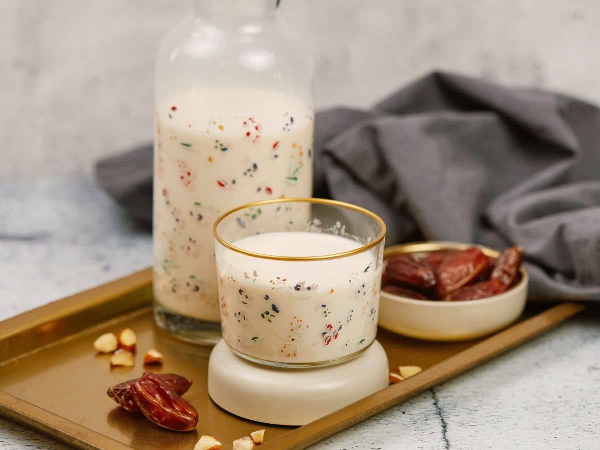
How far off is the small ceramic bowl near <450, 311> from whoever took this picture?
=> ~0.740 metres
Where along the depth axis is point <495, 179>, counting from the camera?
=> ~0.921 metres
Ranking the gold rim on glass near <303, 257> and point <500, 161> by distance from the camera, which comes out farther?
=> point <500, 161>
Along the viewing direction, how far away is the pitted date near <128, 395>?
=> ~0.653 metres
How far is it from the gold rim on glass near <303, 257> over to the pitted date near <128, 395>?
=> ~0.109 metres
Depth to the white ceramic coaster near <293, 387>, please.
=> ~0.652 metres
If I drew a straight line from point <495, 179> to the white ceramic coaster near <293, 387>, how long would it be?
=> ~0.319 metres
